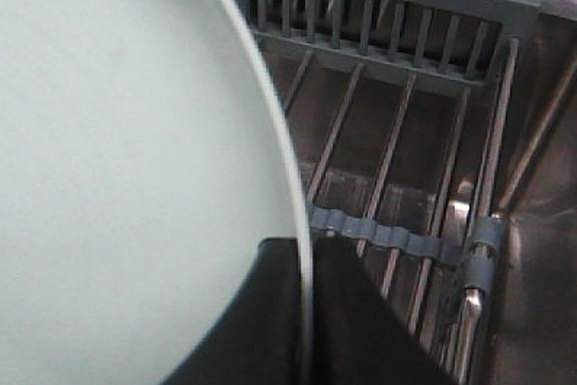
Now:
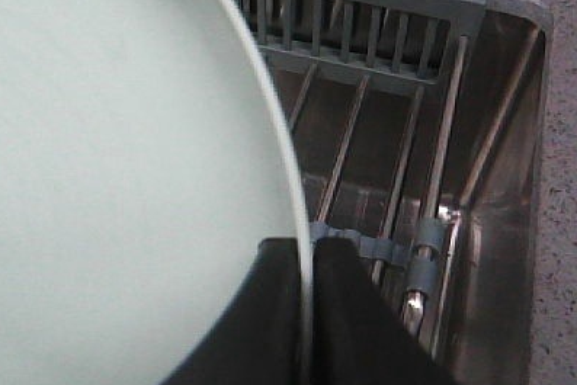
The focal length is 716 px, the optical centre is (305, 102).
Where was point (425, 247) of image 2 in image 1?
[482, 245]
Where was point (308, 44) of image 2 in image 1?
[356, 43]
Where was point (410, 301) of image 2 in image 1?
[468, 298]
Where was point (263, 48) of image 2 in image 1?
[307, 46]
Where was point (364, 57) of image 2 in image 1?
[411, 57]
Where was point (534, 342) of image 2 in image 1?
out of view
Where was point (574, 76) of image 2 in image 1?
out of view
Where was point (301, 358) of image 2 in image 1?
on the gripper
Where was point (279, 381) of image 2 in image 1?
on the gripper
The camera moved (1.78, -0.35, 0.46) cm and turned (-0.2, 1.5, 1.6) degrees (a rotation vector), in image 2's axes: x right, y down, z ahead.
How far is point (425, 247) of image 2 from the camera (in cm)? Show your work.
In image 1: (482, 245)
Lens distortion: small
Corrected for the turn = (482, 245) rotated by (0.2, -1.5, -1.6) degrees = (466, 237)
Disparity in x = 466 − 425 = 41 px
Pixels from centre = 466 − 305 = 161 px
Depth = (focal length × move right − pixels from centre × move ahead) / disparity = (716 × 1.78 − 161 × 0.46) / 41 = (1274.48 − 74.06) / 41 = 1200.42 / 41 = 29.3 cm
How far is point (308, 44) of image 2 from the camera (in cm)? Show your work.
In image 1: (356, 43)
Lens distortion: small
Corrected for the turn = (356, 43) rotated by (0.2, -1.5, -1.6) degrees = (336, 39)
Disparity in x = 336 − 308 = 28 px
Pixels from centre = 336 − 305 = 31 px
Depth = (focal length × move right − pixels from centre × move ahead) / disparity = (716 × 1.78 − 31 × 0.46) / 28 = (1274.48 − 14.26) / 28 = 1260.22 / 28 = 45.0 cm
